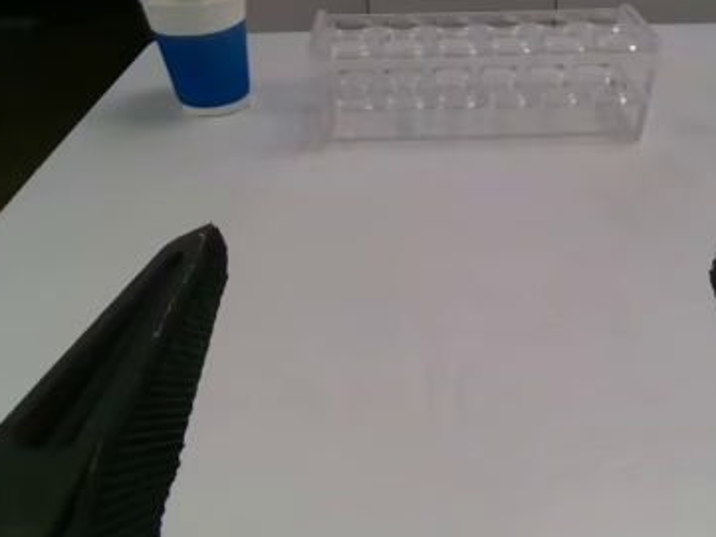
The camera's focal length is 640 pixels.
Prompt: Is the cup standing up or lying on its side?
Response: The cup is standing upright.

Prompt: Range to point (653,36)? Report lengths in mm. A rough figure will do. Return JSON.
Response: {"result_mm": 422}

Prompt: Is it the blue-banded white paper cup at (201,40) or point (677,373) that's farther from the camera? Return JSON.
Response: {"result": "blue-banded white paper cup at (201,40)"}

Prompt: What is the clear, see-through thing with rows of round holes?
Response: A transparent plastic rack

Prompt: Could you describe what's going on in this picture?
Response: A mostly bare white tabletop is seen from a gripper, whose dark ridged finger reaches in from the left. Towards the back stand a white and blue cup and a clear plastic rack with rows of round holes. Nothing is being held.

